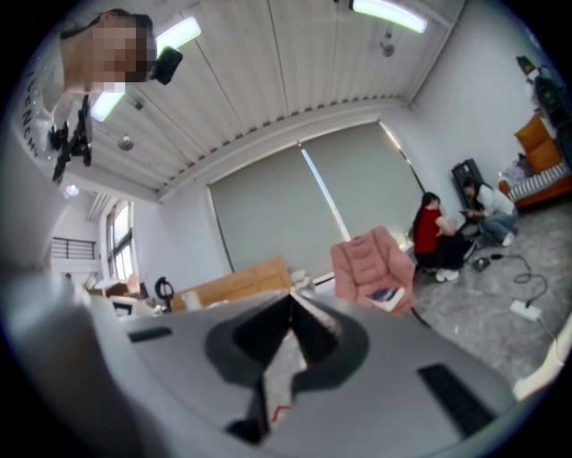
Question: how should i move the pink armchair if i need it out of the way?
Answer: take the stuff off the seat first, then push it slowly from a sturdy part of the frame, keeping clear of the people nearby.

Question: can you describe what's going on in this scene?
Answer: it's a fisheye view of a bright room with a ribbed white ceiling, large grey blinds and a grey floor. two people are crouched or sitting low on the right near some cables, and another person with a blurred face is at the upper left. there's a pink armchair in the middle and an orange cushion over on the right.

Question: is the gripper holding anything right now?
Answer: doesn't look like it's holding anything

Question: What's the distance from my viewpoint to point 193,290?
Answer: Approximately 1.58 m.

